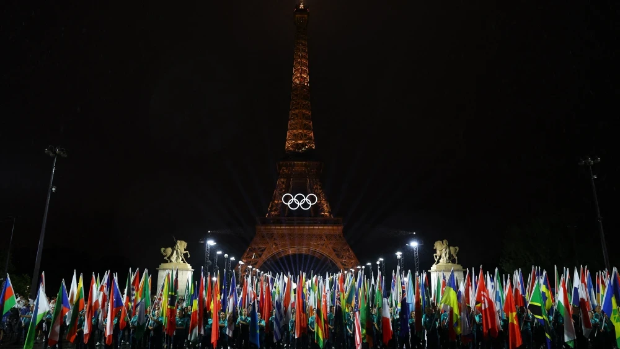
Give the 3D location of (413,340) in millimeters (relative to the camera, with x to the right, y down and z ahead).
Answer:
(3280, 5247, 16109)

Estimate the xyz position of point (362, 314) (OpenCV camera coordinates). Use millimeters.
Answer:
(1666, 4455, 16219)

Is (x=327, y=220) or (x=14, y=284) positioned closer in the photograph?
(x=14, y=284)

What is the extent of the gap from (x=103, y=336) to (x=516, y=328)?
563 inches

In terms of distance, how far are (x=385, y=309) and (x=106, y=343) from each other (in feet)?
27.2

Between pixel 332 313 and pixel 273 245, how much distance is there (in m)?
43.4

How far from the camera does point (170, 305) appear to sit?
1550 centimetres

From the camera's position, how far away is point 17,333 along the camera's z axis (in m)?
20.0

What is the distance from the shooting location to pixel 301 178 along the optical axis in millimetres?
68375

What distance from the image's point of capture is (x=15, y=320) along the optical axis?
22766mm

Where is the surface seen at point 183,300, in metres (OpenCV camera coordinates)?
(-4.60, 4.56, 18.50)

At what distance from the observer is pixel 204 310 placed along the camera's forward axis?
1645 cm

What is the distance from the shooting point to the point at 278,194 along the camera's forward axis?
65.1 meters

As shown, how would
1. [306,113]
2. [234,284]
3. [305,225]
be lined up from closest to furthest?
[234,284], [305,225], [306,113]

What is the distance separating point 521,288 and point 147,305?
40.9ft

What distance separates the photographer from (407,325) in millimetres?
15344

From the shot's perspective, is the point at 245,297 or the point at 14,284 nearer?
the point at 245,297

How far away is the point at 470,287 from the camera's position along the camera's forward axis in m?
17.1

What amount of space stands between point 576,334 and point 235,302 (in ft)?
35.9

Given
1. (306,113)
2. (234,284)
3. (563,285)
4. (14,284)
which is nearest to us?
(563,285)

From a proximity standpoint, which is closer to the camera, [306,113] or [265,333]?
[265,333]

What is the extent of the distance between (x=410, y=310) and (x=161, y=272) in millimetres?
15330

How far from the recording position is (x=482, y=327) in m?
15.6
